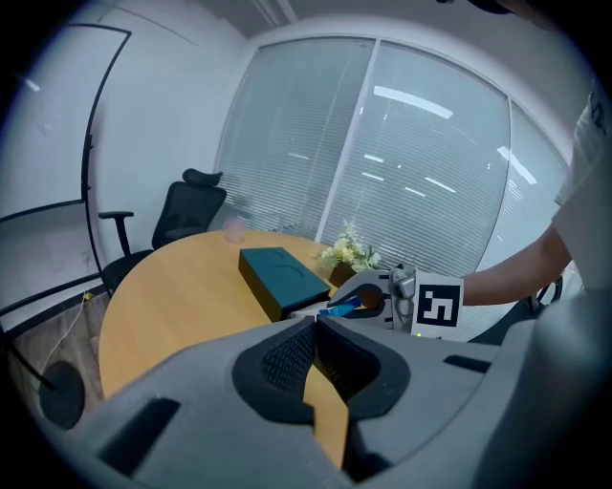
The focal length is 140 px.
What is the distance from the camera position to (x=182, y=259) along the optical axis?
1.178ft

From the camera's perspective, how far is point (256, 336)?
0.069 m

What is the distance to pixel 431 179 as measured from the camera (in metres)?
0.619

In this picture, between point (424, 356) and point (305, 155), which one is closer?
point (424, 356)

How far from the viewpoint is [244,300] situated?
1.039 feet

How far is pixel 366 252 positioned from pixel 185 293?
517 mm

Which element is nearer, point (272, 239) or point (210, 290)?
point (210, 290)

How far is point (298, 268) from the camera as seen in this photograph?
39.9 cm

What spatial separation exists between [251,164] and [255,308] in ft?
3.418

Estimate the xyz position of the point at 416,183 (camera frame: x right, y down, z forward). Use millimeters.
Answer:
(603, -333, 657)

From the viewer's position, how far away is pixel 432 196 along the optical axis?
2.093 feet

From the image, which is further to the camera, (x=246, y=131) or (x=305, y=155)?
(x=246, y=131)

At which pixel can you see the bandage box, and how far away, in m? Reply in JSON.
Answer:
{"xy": [346, 307], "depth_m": 0.230}

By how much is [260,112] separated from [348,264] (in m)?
1.236

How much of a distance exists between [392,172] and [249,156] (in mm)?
989

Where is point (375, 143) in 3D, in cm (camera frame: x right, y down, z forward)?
(38.3, -56.9, 68.0)

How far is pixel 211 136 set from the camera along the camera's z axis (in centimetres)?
94.1

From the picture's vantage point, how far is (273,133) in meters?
0.855
